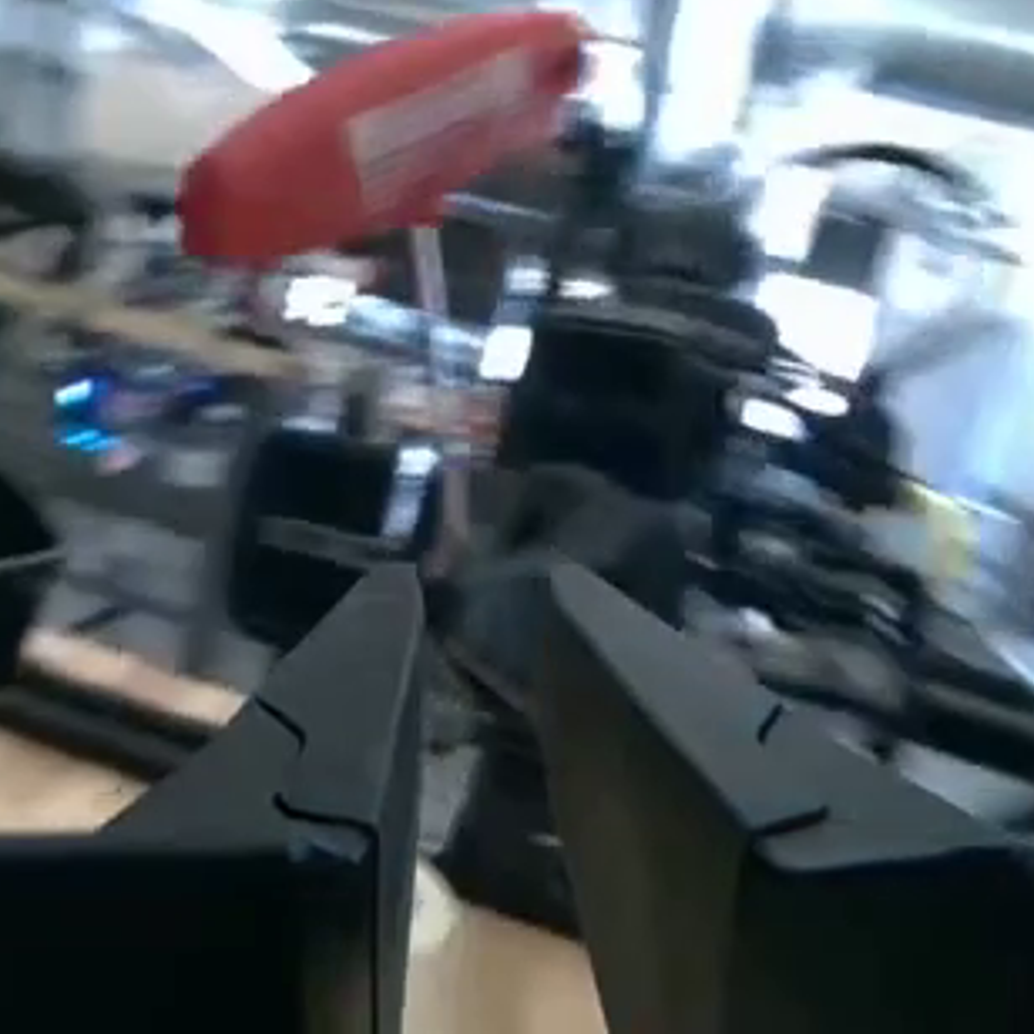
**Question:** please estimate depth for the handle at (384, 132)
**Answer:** Estimated at 15.9 centimeters.

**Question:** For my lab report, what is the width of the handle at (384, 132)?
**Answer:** Roughly 2.6 centimeters.

